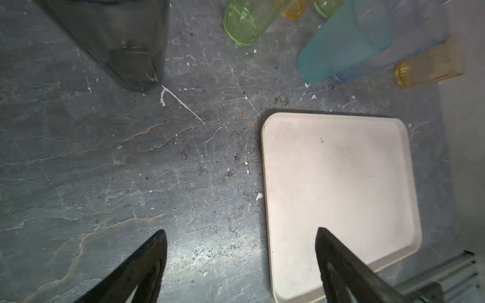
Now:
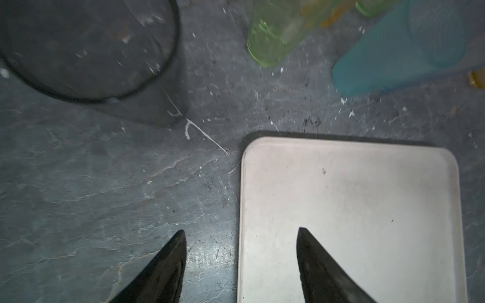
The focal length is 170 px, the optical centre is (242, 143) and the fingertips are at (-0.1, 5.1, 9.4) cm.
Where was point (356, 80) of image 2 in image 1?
[317, 65]
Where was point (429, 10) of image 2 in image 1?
[368, 10]
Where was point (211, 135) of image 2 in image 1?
[187, 104]
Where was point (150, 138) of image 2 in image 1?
[121, 101]
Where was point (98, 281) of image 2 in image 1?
[53, 256]
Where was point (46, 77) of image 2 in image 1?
out of view
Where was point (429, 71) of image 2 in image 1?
[371, 54]
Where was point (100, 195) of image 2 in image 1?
[58, 159]
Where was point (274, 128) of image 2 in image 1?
[248, 103]
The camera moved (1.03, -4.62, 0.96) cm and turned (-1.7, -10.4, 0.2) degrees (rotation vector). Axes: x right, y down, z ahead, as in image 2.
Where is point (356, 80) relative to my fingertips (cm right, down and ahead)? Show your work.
Same point in image 1: (317, 65)
Lens distortion: small
Corrected for the turn = (317, 65) rotated by (1.7, 10.4, -0.2) degrees = (359, 50)
Disparity in y = 50 - 80 = -30 px
Pixels from centre = 50 - 143 = -93 px
Depth = (focal length × move down - pixels from centre × move ahead) / disparity = (170 × (-4.62) - (-93) × 0.96) / (-30) = (-785.4 - (-89.28)) / (-30) = -696.12 / (-30) = 23.2 cm
Right of the camera ≈ 15.5 cm
Down from the camera ≈ -8.0 cm
From the fingertips = (right, down, depth) - fingertips = (15.5, -8.0, 23.2) - (-0.1, 5.1, 9.4) = (15.6, -13.1, 13.8) cm
Between the fingers? no
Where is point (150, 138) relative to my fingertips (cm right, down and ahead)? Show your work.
Same point in image 1: (121, 101)
Lens distortion: small, but non-square pixels can throw off triangulation
Depth by eye ≈ 21.4 cm
Right of the camera = (x - centre x) × depth / focal length = (150 - 242) × 21.4 / 170 = -11.6 cm
Down from the camera = (y - centre y) × depth / focal length = (138 - 143) × 21.4 / 170 = -0.6 cm
From the fingertips = (right, down, depth) - fingertips = (-11.6, -0.6, 21.4) - (-0.1, 5.1, 9.4) = (-11.5, -5.7, 12.0) cm
Between the fingers? no
